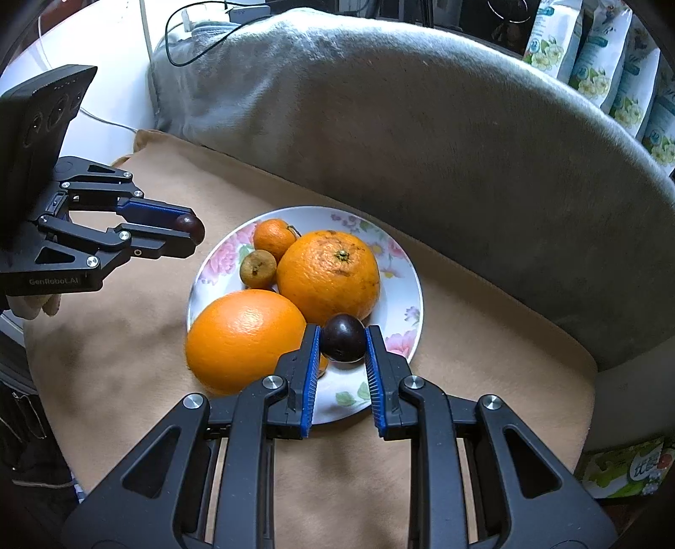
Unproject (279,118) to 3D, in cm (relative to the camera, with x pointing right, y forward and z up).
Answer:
(-5.3, 20.4, 13.4)

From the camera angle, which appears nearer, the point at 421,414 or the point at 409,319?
the point at 421,414

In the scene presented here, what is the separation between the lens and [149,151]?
37.3 cm

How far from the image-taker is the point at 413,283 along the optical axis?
0.619ft

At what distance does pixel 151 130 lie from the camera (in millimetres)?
357

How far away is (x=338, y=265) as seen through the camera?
0.16 m

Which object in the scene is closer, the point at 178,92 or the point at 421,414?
the point at 421,414

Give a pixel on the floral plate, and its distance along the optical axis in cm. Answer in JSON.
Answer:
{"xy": [405, 270], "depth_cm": 19.6}

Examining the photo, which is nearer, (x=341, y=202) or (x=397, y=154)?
(x=397, y=154)

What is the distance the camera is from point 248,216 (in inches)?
10.48

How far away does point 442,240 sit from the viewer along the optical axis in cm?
21.2

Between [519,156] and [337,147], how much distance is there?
5.58 inches

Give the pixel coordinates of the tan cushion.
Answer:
(106,329)

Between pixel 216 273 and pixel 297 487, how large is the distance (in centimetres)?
17.7

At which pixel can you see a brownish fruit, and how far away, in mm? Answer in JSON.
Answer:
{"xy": [258, 269], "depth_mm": 173}

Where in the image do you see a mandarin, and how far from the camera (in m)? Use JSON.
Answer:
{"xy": [274, 238], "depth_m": 0.193}

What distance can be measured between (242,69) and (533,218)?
11.41 inches

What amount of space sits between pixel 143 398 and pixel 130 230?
0.14 metres

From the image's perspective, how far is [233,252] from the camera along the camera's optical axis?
21.3 cm

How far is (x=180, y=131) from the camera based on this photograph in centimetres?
35.6

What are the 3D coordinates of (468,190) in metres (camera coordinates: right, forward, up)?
(0.092, 0.164, 0.055)
